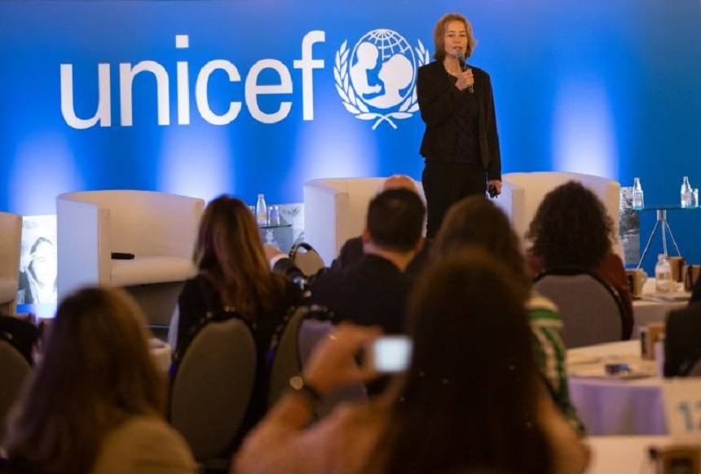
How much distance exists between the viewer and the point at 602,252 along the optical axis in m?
7.64

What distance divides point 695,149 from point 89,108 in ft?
16.5

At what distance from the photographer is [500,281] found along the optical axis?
2.71 metres

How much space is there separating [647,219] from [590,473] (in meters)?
11.9

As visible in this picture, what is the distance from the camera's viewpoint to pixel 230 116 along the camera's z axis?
15.3m

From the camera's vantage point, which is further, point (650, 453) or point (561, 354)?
point (561, 354)

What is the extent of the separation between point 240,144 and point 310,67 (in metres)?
0.84

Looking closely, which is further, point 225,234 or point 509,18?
point 509,18

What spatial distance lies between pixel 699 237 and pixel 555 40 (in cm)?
207

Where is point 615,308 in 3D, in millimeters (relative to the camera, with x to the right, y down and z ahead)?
(1015, 275, 7283)

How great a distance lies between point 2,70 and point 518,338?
12537 millimetres

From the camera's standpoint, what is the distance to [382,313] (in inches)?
202

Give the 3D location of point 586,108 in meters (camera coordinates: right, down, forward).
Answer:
(1.97, -1.07, 15.82)

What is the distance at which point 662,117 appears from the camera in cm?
1591

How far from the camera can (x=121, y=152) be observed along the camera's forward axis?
595 inches

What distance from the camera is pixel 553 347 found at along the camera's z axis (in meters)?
4.78

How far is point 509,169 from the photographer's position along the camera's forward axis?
15793mm

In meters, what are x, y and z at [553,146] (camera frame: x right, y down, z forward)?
(1.69, -0.75, 15.79)

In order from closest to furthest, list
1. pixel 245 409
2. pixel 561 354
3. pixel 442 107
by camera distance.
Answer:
1. pixel 561 354
2. pixel 245 409
3. pixel 442 107

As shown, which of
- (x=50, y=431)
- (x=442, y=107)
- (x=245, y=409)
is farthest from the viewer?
(x=442, y=107)

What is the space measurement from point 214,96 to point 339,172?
1208 mm

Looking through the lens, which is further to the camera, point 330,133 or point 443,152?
point 330,133

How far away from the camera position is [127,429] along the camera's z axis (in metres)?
3.21
